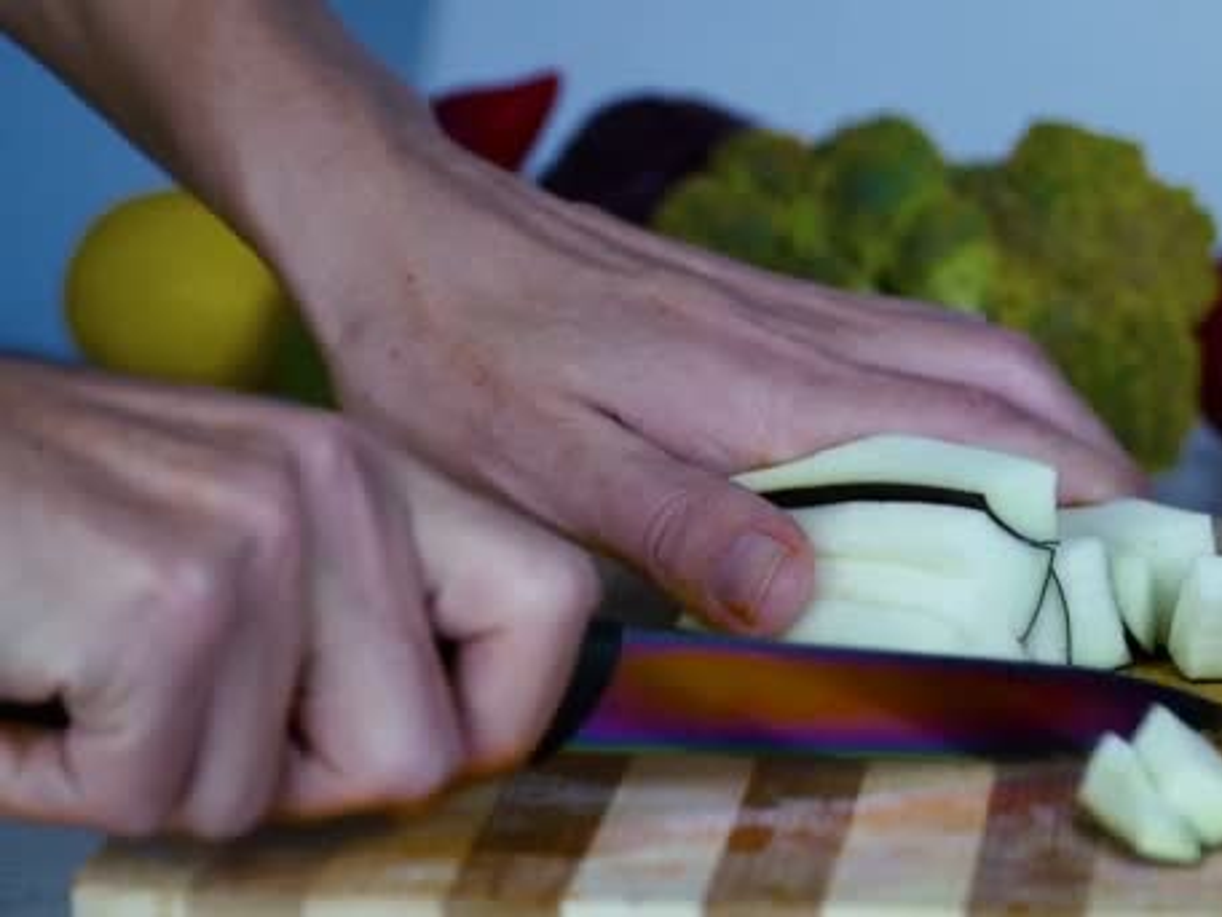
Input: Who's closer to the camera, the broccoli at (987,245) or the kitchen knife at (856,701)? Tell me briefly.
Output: The kitchen knife.
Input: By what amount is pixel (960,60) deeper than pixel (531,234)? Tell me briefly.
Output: by 49.4 centimetres
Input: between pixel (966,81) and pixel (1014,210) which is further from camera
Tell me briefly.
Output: Pixel (966,81) is farther.
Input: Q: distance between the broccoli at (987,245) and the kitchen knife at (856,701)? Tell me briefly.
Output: Around 28.1 centimetres, point to point.
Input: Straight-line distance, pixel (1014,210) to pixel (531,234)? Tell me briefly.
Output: About 21.4 centimetres.
